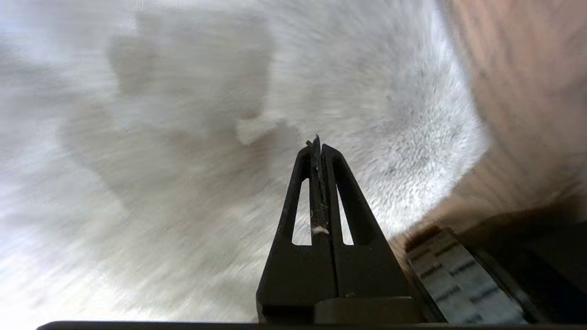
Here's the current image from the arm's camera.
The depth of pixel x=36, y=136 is six inches.
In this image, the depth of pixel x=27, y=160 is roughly six inches.
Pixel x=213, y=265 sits ten inches from the camera.
